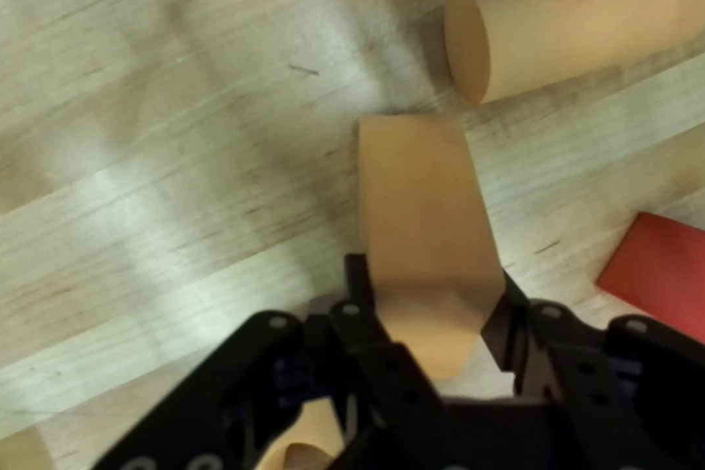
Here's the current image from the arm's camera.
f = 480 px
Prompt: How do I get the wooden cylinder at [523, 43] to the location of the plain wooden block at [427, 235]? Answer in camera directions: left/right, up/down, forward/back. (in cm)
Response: 2.9 cm to the left, 5.7 cm down and 0.3 cm back

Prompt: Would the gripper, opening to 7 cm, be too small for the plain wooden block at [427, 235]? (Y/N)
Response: N

